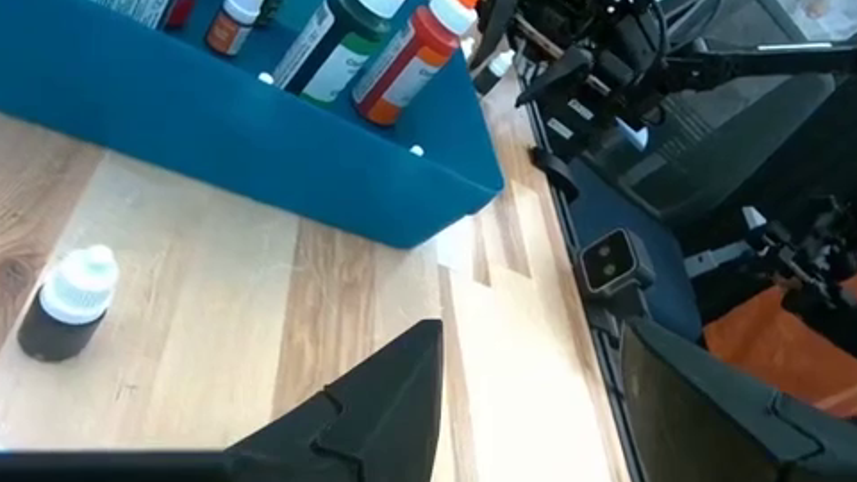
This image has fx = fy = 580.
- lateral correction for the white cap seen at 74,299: left
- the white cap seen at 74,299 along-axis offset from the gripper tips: 5 cm
